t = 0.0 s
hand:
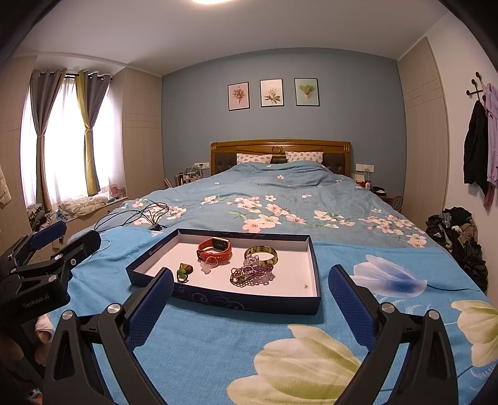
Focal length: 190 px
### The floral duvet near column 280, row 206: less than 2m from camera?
Yes.

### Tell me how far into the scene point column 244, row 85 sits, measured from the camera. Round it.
2.1m.

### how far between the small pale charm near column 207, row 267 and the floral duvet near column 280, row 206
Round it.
0.7m.

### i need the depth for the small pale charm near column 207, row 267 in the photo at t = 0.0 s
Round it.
0.3m.

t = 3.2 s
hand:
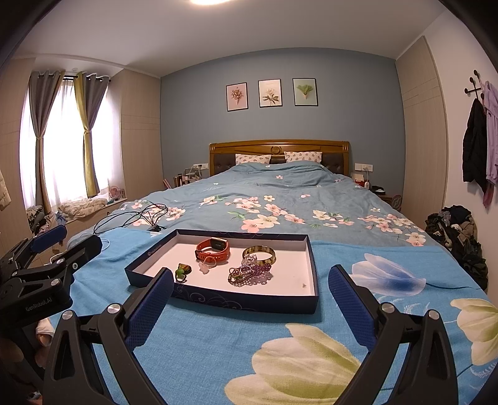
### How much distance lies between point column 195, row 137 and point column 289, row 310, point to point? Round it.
2.8m.

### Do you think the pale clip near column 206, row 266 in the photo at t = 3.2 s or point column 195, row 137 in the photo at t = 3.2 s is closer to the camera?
The pale clip near column 206, row 266 in the photo at t = 3.2 s.

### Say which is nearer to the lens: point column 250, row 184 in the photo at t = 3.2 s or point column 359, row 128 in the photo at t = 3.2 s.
Point column 250, row 184 in the photo at t = 3.2 s.

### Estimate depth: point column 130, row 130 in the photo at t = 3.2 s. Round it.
2.1m.

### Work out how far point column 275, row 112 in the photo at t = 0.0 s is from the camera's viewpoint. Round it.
2.2m.

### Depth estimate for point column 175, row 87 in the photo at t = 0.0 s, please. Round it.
2.4m.

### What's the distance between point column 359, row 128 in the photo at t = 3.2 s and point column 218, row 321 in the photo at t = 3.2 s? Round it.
2.5m.

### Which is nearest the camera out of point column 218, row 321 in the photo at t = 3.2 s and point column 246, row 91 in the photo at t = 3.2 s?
Point column 218, row 321 in the photo at t = 3.2 s.

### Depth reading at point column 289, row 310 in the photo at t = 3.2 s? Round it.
0.2m.

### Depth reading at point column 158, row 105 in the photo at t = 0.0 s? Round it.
2.5m.

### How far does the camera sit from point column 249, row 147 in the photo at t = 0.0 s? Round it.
2.3m.

